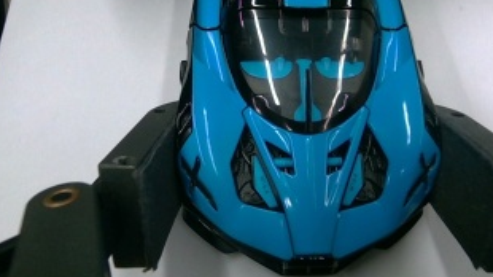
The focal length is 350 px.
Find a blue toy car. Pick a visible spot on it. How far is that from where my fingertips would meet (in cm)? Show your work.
Where the fingertips would meet: at (295, 117), depth ≈ 11.2 cm
Blue toy car: at (307, 126), depth ≈ 7.5 cm
Forward = object depth - fingertip depth = 7.5 - 11.2 = -3.7 cm
Right of the fingertips ≈ 0.0 cm
Down from the fingertips ≈ 0.0 cm
Straight-line distance = √(forward² + right² + down²) = √((-3.7)² + 0.0² + 0.0²) = 3.7 cm
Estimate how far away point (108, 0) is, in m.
0.133
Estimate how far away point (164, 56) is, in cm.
12.2
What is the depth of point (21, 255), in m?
0.045
